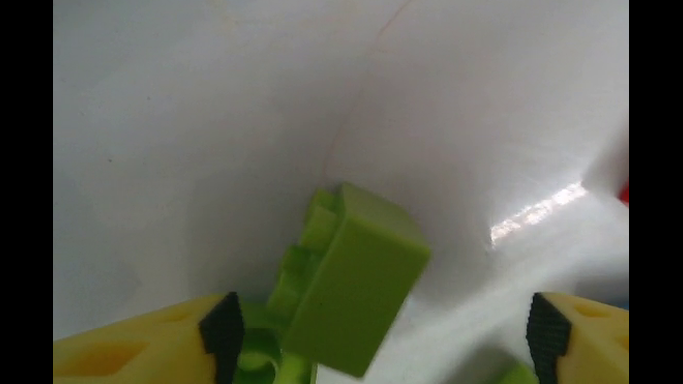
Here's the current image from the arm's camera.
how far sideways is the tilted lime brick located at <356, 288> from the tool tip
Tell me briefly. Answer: Roughly 0.2 inches left.
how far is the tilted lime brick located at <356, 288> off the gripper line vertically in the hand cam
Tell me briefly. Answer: 0.6 inches up in the tool frame.
